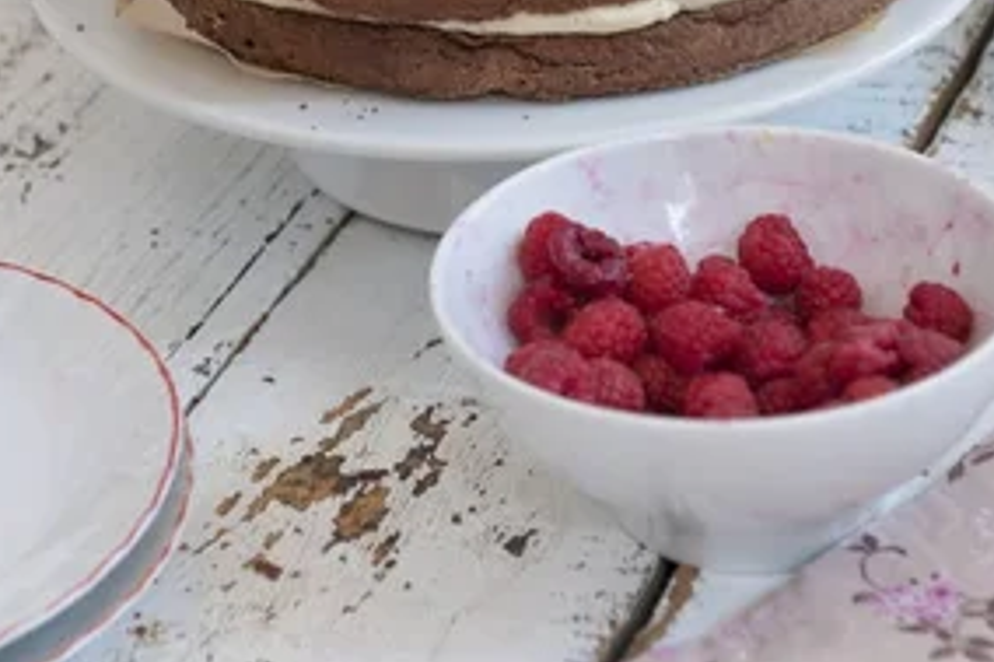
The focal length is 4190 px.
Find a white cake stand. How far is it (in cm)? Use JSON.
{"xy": [449, 138], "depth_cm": 109.7}
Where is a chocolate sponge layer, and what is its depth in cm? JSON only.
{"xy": [561, 54], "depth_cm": 111.7}
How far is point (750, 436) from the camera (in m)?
0.957
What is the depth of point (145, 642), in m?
0.997
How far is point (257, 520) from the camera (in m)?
1.039
